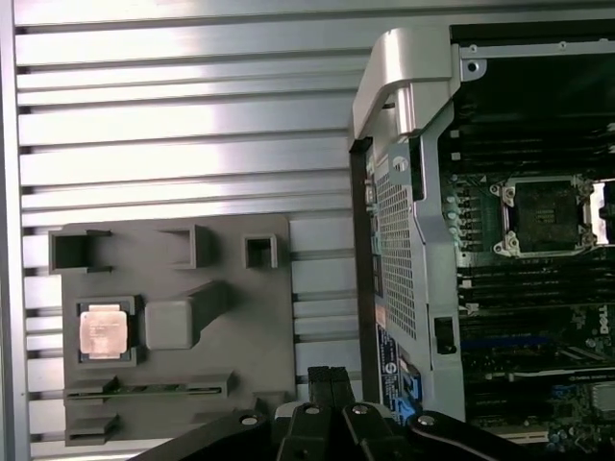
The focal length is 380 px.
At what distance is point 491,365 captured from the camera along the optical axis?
0.292 metres

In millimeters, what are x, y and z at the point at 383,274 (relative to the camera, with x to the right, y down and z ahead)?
(64, 32, 311)

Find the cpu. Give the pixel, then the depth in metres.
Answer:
(103, 332), 0.345 metres

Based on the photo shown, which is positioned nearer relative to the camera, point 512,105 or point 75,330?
point 512,105

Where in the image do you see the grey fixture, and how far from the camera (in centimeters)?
(258,317), 36.4 centimeters

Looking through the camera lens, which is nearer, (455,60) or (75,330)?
(455,60)

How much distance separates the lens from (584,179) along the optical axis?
0.351 metres

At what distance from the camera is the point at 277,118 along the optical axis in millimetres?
375

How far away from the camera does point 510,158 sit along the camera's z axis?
354mm

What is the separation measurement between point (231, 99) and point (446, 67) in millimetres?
232

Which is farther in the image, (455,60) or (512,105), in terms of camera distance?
(512,105)

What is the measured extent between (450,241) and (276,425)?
0.445ft

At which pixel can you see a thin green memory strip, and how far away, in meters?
(145, 390), 0.346 meters

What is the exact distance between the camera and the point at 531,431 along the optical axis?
34.1 centimetres

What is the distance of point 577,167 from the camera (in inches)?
13.96

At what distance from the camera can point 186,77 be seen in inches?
14.80

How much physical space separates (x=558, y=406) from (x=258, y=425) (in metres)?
0.368

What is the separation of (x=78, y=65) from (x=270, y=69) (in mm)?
191

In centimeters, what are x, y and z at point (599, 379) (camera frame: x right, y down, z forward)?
(22.0, 10.9, 28.3)

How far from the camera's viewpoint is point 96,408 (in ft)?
1.168
